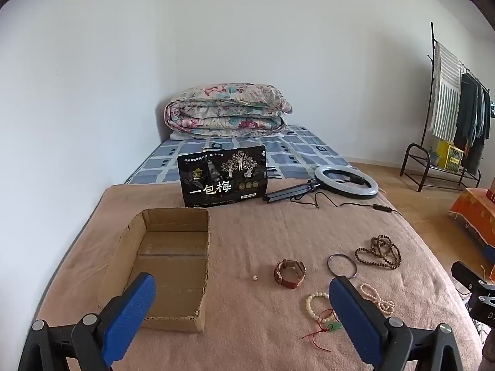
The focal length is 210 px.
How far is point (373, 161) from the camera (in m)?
1.791
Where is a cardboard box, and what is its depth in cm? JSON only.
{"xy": [165, 243], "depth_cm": 44.3}
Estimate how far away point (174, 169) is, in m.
0.811
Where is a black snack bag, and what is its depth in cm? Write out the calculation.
Pixel: (224, 176)
Edge pixels: (180, 183), (266, 169)
Apparent span = √((266 − 180)² + (183 − 169)²) = 87 px
Actual span ≈ 23.2 cm
Distance = focal length × actual span / apparent span = 210 × 23.2 / 87 = 56.0 cm
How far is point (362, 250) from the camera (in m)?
0.426
